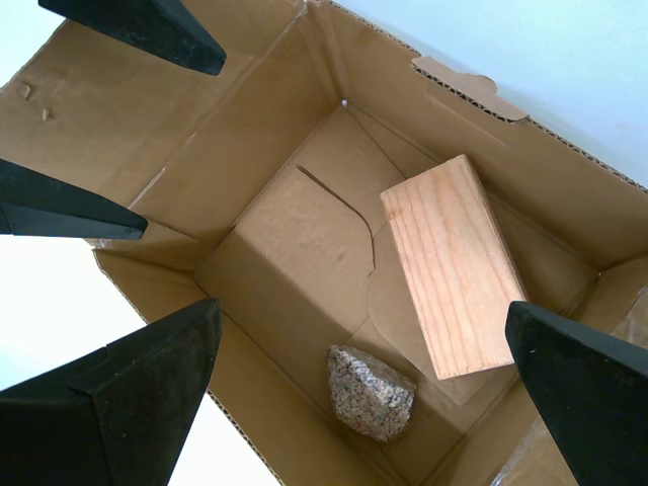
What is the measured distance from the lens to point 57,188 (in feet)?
0.438

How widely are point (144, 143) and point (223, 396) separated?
142mm

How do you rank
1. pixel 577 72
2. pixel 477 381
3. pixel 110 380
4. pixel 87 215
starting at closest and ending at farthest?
pixel 110 380, pixel 87 215, pixel 477 381, pixel 577 72

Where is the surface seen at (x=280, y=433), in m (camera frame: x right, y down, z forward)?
(-0.027, 0.101, 0.210)

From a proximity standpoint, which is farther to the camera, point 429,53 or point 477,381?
point 429,53

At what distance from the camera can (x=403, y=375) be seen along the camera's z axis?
0.266 meters

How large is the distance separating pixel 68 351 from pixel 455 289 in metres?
0.332

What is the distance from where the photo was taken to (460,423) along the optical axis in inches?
9.92

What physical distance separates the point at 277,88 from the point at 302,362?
0.192m

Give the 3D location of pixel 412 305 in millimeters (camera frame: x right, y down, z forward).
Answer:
(56, 42, 275)

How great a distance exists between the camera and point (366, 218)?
0.984 ft

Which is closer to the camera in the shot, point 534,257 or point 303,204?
point 534,257

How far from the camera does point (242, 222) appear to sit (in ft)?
1.057

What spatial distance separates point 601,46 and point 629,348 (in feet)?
1.004

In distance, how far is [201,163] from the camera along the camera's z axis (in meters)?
0.253

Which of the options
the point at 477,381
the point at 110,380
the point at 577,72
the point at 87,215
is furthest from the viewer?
the point at 577,72

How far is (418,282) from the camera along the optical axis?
24.3cm

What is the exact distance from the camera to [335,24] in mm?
241

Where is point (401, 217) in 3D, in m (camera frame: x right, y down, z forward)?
(0.045, -0.018, 0.256)

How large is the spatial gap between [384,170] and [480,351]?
0.499 ft

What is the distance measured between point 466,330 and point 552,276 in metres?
0.081

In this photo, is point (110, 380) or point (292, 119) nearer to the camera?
point (110, 380)

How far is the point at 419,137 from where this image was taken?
0.290 m
